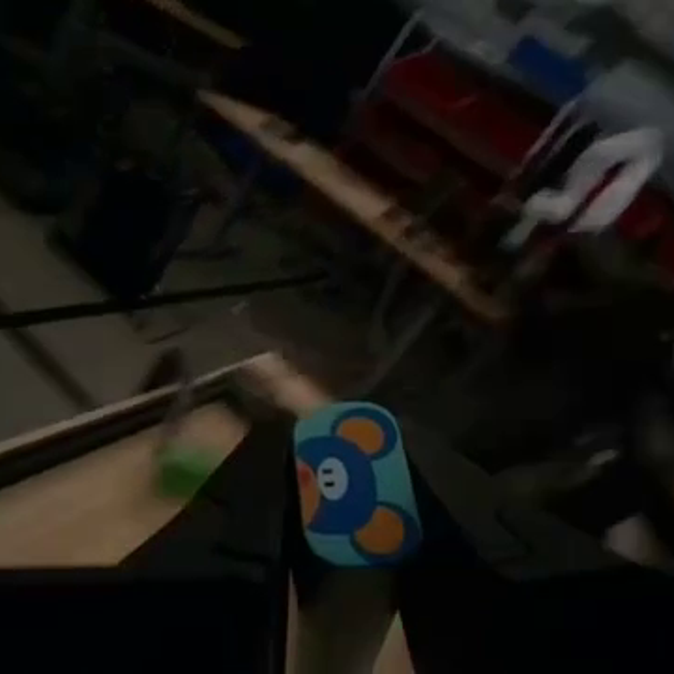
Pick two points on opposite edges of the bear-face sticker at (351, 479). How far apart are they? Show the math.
True size ~ 2.5 cm
Edges: (335, 406), (371, 566)
Size in the image = sqrt((371 - 335)**2 + (566 - 406)**2) = 164 px
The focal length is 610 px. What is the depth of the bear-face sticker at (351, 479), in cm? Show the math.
Depth = focal length * true size / size in the image = 610 * 2.5 / 164 = 9.3 cm
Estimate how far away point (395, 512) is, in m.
0.083
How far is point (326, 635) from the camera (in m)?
0.090
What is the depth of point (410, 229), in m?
3.057
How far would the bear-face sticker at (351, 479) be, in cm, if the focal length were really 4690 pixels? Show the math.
Depth = focal length * true size / size in the image = 4690 * 2.5 / 164 = 71.5 cm
